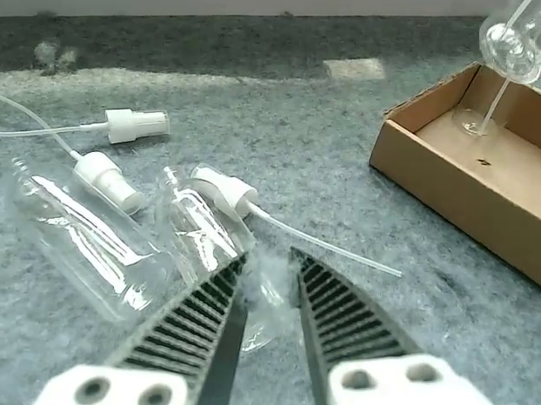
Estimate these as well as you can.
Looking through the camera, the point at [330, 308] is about 104 millimeters away.
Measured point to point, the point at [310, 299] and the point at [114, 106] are 252 millimeters apart.
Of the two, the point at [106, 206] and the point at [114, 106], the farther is the point at [114, 106].
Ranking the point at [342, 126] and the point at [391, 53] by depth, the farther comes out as the point at [391, 53].
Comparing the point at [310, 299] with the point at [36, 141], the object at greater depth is the point at [36, 141].
